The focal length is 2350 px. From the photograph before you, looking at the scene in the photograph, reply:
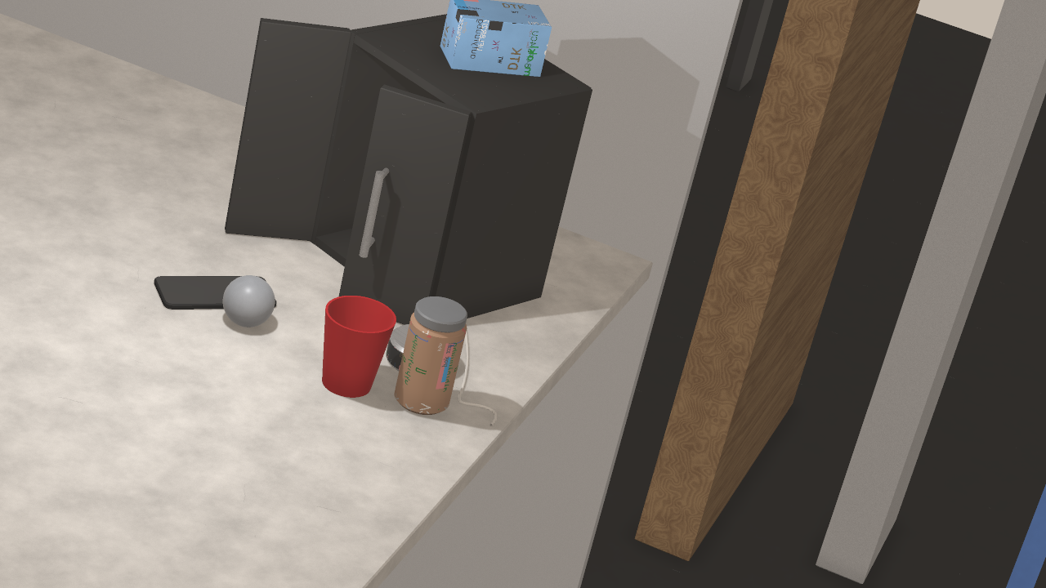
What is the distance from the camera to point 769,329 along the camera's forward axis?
170.20 inches

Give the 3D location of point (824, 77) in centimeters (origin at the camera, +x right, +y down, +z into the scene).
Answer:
(50.9, -36.5, 397.1)

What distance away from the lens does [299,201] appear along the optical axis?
126.54 inches

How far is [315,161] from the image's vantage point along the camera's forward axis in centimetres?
318.7

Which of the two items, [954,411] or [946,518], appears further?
[954,411]

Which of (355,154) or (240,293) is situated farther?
(355,154)

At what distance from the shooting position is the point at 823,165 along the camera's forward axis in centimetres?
420.4

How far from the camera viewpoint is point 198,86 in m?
3.658

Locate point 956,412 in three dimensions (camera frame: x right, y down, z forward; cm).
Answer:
(95.5, 26.2, 517.7)

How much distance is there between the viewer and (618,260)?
11.151ft

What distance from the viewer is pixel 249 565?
2582 millimetres

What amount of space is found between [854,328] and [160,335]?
2750 millimetres

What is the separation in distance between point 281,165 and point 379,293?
0.238 metres

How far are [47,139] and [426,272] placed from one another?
653 millimetres

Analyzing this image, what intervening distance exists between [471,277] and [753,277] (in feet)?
3.772

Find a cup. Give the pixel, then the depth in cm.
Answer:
[355,343], 287.4 cm

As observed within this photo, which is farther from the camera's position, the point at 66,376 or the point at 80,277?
the point at 80,277

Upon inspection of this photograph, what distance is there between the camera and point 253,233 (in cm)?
322.7
